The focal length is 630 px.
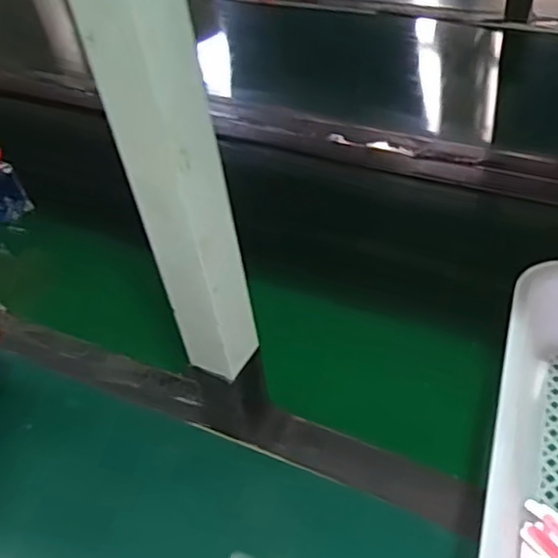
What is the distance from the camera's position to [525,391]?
55.3 centimetres

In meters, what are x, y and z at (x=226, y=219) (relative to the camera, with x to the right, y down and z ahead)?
(-0.034, -0.038, 0.423)

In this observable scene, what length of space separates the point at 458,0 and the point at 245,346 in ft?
4.611

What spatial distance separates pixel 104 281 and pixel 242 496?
18.96 inches

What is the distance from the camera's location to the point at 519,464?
1.649 ft

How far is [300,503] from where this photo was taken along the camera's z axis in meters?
0.638

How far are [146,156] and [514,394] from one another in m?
0.313

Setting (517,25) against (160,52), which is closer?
(160,52)

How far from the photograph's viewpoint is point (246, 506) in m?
0.642

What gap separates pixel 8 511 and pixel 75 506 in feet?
0.182

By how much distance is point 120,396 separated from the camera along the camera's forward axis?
621mm

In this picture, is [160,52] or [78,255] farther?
[78,255]

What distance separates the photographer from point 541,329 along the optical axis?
584mm

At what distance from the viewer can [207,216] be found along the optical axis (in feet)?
1.315

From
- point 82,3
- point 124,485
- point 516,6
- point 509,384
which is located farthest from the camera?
point 516,6

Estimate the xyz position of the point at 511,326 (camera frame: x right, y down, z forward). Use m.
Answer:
(0.194, 0.040, 0.514)

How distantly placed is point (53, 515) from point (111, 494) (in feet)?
0.172

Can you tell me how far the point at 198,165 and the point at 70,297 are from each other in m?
0.665

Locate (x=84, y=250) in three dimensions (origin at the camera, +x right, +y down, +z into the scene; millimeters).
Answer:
(-290, -41, 977)

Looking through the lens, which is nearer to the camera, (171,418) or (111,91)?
(111,91)

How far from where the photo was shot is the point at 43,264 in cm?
94.0

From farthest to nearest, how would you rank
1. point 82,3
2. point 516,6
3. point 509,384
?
point 516,6 → point 509,384 → point 82,3

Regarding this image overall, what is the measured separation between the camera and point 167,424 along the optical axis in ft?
2.063
